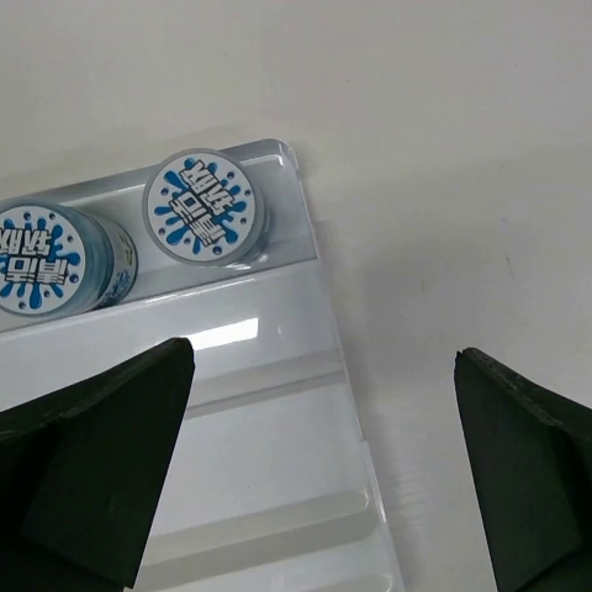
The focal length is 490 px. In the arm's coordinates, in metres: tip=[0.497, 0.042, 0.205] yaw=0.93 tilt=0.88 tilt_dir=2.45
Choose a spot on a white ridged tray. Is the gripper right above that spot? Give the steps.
White ridged tray: at (270, 505)
Spot straight below the gripper: (318, 322)
Error right in the picture ≈ -0.034 m
Error up in the picture ≈ -0.129 m
Picture right, in the arm's axes = (cos(yaw), sin(yaw)) = (cos(0.93), sin(0.93)) = (0.598, 0.802)
Picture up, in the arm's axes = (-sin(yaw), cos(yaw)) = (-0.802, 0.598)
Move = error right · picture right + error up · picture up = -0.034 · (0.598, 0.802) + (-0.129) · (-0.802, 0.598) = (0.083, -0.104) m
Target = tip + move = (0.497, 0.042) + (0.083, -0.104) = (0.580, -0.062) m
Distance to move = √(0.083² + (-0.104)²) = 0.133 m
Lined up (within 0.02 m)? 0.133 ≥ 0.02, so no
